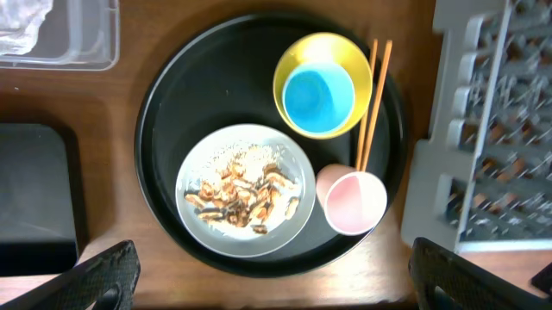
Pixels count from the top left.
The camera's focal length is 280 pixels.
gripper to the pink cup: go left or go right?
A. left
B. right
B.
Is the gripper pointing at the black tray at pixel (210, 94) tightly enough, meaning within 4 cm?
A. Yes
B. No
B.
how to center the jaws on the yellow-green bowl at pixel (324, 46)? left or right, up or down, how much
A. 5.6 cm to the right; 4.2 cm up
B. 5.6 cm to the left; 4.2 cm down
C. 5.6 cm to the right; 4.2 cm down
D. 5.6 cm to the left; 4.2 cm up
A.
